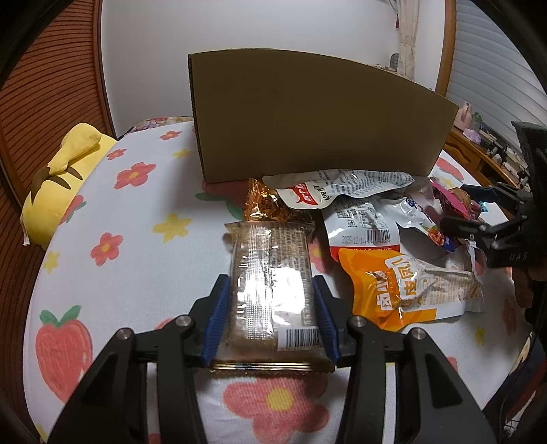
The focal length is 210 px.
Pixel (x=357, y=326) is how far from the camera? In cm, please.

7.2 cm

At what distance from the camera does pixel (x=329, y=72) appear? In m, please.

0.128 m

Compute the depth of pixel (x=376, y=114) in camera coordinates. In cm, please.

16.1 cm

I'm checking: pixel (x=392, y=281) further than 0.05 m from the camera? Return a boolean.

true

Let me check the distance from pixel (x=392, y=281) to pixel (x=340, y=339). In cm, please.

6.9 cm

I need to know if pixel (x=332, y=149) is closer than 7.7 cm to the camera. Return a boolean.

false

